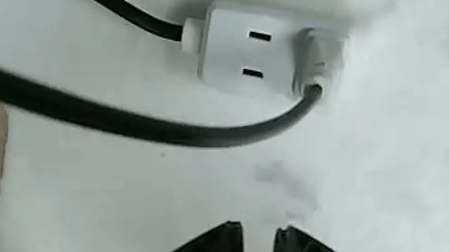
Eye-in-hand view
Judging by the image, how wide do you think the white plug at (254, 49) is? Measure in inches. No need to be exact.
about 1 in
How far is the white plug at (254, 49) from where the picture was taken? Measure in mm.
about 205 mm
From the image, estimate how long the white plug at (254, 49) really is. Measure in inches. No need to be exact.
about 2 in
